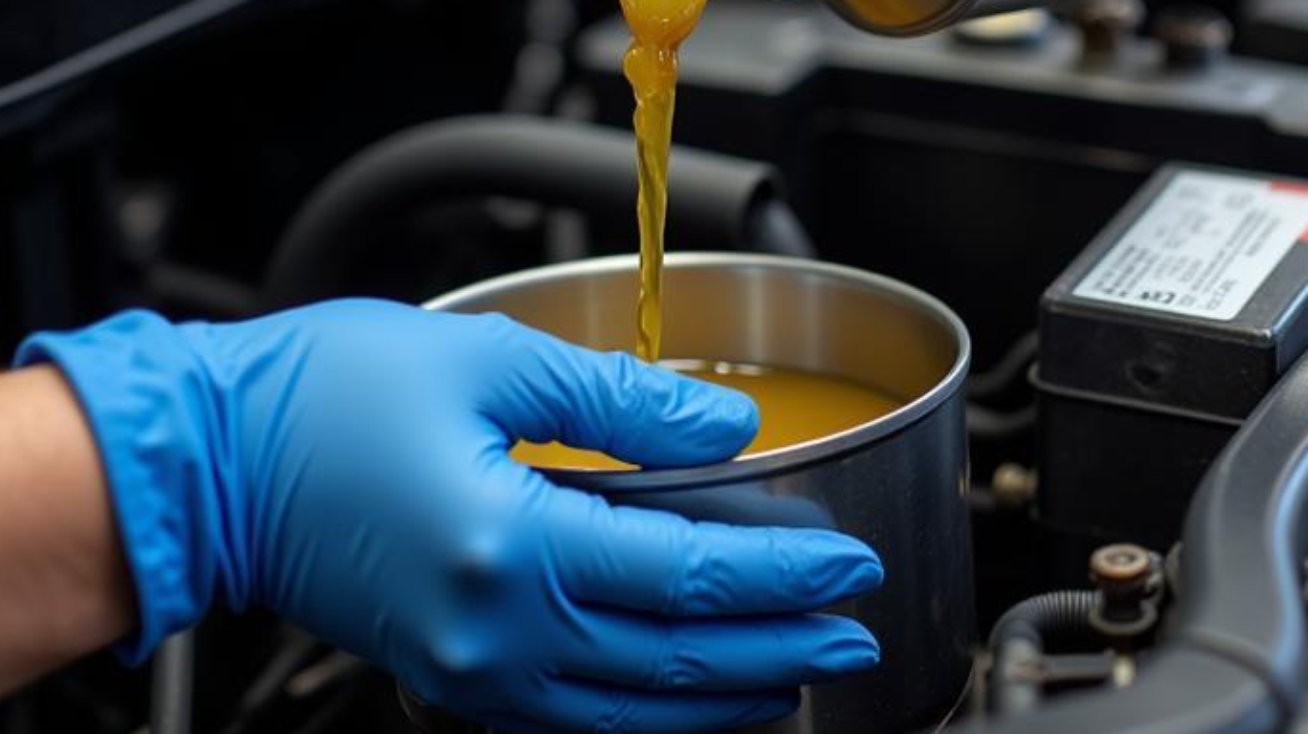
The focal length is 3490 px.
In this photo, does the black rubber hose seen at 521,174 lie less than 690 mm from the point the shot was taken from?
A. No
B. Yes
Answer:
A.
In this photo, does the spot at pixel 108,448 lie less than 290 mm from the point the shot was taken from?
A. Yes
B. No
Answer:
B.
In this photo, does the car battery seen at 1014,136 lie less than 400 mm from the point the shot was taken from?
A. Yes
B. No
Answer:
B.
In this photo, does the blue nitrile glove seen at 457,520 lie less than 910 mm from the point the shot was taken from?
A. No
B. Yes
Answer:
B.
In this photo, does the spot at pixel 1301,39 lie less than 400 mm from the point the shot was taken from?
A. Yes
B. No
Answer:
B.
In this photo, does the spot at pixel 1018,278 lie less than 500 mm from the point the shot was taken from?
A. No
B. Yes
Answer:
A.
